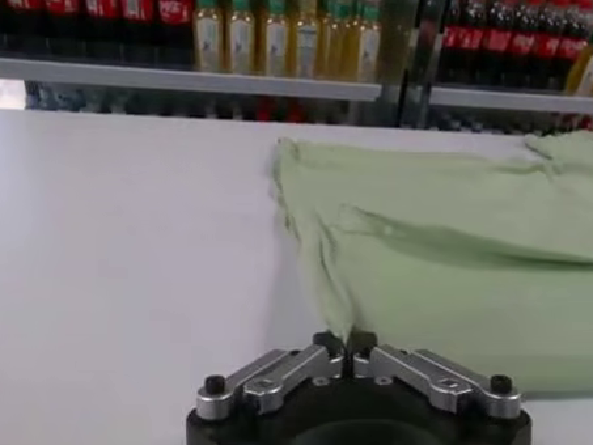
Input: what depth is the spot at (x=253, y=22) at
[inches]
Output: 37 in.
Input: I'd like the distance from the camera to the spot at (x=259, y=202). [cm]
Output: 36 cm.
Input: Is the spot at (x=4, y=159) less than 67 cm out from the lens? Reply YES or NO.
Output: YES.
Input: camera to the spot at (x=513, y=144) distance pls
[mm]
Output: 537 mm.
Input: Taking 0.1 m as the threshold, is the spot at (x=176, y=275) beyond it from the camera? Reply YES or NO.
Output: YES.
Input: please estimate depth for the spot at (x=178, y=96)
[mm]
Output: 1183 mm.
